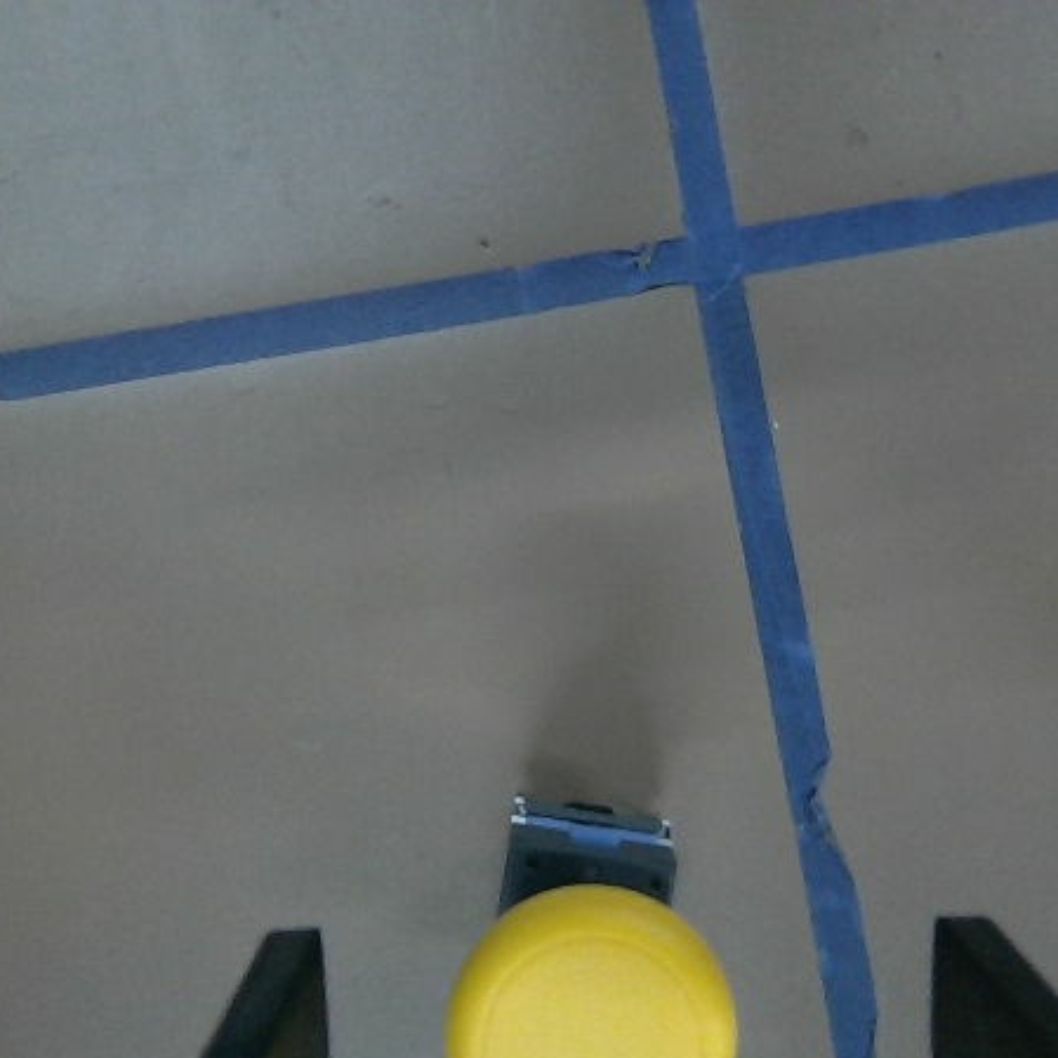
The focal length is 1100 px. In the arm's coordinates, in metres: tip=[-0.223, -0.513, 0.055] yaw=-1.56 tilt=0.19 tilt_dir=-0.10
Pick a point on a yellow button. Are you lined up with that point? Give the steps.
Yellow button: pixel (592, 1014)
Going straight down, the gripper lands at: (620, 952)
Offset right in the picture ≈ -0.004 m
Offset up in the picture ≈ -0.009 m
Picture right, in the arm's axes = (cos(yaw), sin(yaw)) = (cos(-1.56), sin(-1.56)) = (0.011, -1.000)
Picture up, in the arm's axes = (-sin(yaw), cos(yaw)) = (1.000, 0.011)
Move = offset right * picture right + offset up * picture up = -0.004 * (0.011, -1.000) + (-0.009) * (1.000, 0.011) = (-0.009, 0.004) m
Target = tip + move = (-0.223, -0.513) + (-0.009, 0.004) = (-0.232, -0.509) m
Distance to move = sqrt((-0.009)^2 + 0.004^2) = 0.010 m
Lined up (within 0.02 m)? 0.010 < 0.02, so yes
